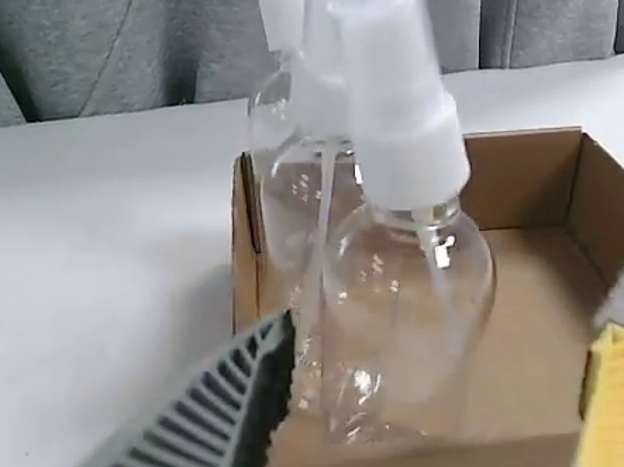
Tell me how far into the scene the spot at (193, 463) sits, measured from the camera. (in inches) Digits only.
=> 3.5
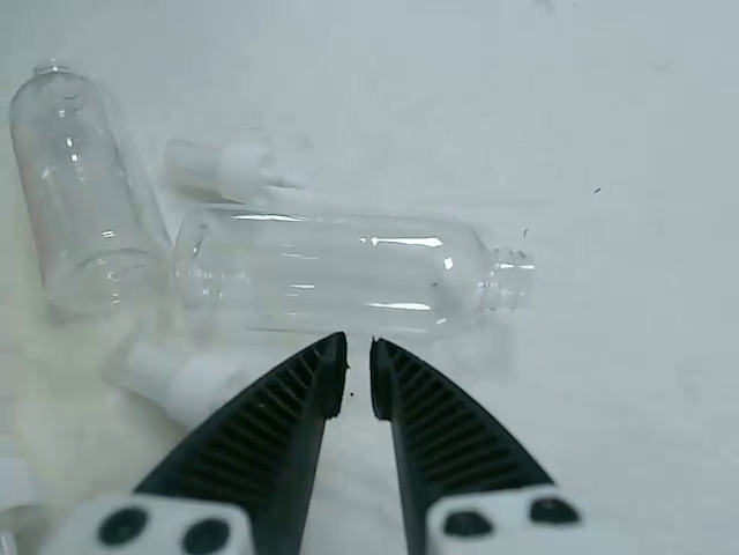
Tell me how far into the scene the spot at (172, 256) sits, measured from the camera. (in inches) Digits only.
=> 8.1
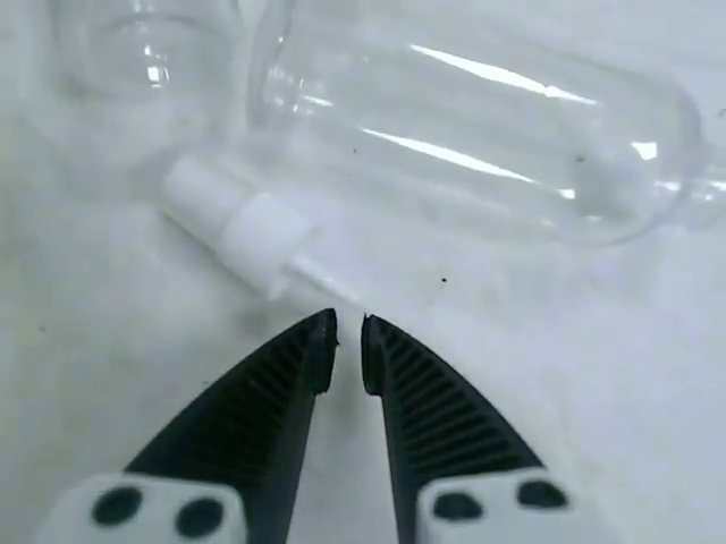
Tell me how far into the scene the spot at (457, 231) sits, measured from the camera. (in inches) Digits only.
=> 6.3
